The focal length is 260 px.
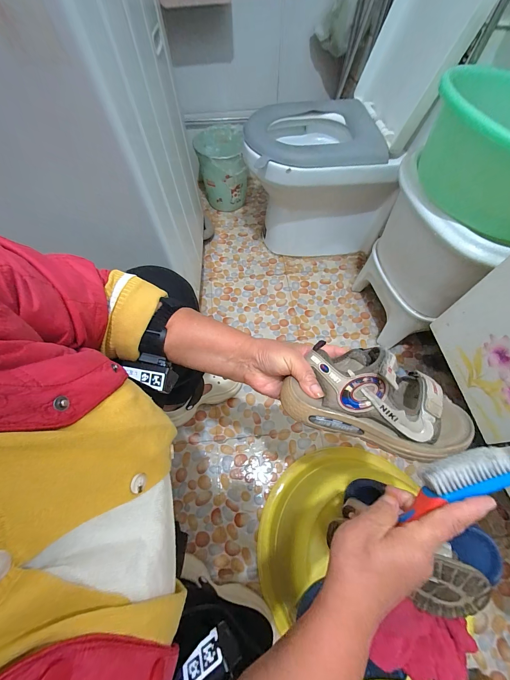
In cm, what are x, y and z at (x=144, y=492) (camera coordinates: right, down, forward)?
(-9.1, 12.4, 21.5)

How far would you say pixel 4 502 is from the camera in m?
0.147

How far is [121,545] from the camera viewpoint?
191mm

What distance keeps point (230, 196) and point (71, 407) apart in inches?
45.70

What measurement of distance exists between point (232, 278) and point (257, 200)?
49.1cm

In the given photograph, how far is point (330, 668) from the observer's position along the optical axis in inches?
7.57

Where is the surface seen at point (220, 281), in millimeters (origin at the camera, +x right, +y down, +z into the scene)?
(-134, -224, 1016)

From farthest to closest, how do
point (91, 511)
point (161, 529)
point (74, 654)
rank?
point (161, 529)
point (91, 511)
point (74, 654)

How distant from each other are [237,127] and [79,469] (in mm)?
1301

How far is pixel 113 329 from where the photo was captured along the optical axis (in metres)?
0.315

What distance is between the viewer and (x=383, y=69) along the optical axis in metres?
0.873

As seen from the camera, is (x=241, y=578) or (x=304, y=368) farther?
(x=241, y=578)

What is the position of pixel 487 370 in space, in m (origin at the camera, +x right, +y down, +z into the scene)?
(0.433, 0.057, 0.491)

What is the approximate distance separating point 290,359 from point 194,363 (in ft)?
0.406

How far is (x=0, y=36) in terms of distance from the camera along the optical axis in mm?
299

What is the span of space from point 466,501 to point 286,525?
19.08 inches

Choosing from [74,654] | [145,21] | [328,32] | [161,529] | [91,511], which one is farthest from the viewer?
[328,32]

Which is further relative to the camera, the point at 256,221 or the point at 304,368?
the point at 256,221

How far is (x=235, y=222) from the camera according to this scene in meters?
1.166

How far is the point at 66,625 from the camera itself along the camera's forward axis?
14.1cm

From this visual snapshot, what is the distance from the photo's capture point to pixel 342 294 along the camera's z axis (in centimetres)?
100.6

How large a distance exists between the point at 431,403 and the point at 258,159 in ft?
2.465

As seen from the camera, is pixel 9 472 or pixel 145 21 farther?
pixel 145 21
